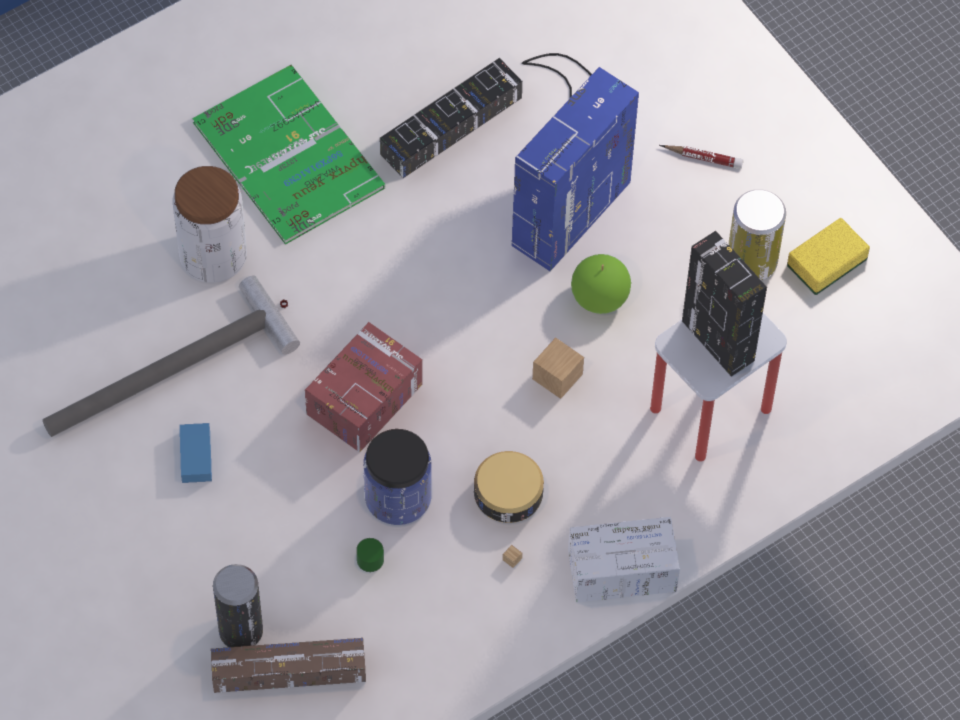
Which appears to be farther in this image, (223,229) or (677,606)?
(677,606)

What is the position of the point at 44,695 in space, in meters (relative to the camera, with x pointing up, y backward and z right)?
(-0.397, -3.935, -0.515)

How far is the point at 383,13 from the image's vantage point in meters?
4.42

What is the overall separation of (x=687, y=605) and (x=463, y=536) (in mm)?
857

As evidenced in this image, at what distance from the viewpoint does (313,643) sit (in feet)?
12.90

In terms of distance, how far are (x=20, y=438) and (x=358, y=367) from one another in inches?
16.82

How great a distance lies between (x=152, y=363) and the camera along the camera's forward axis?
413.5cm

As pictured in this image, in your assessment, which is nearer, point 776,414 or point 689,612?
point 776,414

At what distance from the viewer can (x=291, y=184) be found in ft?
14.04

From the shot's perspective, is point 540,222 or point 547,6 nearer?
point 540,222

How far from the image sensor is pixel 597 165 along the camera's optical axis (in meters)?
4.14

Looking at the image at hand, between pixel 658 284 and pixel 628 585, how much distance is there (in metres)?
0.44

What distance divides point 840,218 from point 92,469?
1.00 meters

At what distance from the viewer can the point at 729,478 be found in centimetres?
408.9

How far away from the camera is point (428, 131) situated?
4.28 m

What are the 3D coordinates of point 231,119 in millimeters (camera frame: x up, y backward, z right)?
(313, -4326, -323)

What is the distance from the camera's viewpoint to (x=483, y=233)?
4.26m
